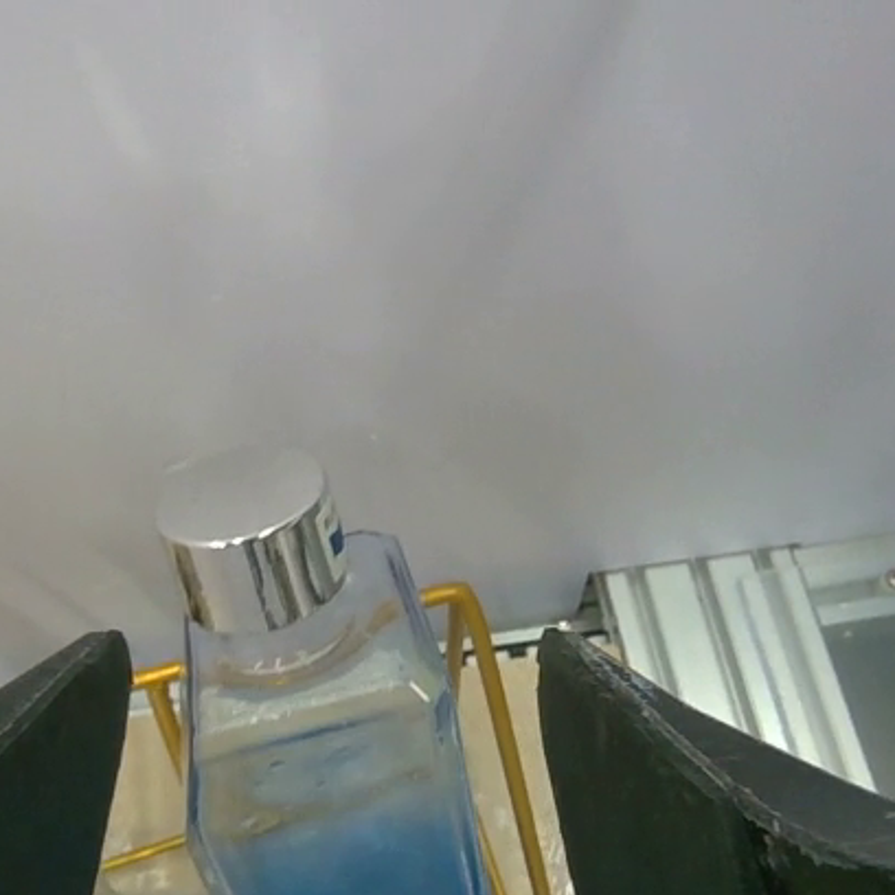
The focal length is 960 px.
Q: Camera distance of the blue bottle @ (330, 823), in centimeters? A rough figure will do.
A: Around 19 centimeters.
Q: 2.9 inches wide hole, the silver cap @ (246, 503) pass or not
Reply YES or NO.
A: YES.
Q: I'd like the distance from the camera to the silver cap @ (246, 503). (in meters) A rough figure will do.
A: About 0.17 meters.
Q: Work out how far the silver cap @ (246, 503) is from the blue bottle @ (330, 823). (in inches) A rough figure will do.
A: Estimated: 3 inches.
